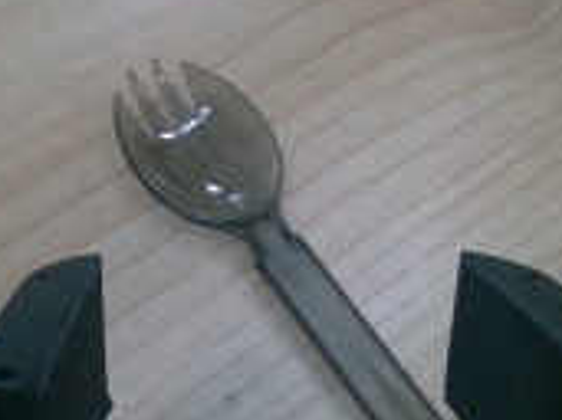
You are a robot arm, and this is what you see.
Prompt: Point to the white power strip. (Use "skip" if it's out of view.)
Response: skip

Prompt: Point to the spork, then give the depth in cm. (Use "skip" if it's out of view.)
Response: (330, 319), 14 cm

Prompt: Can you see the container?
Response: Nope.

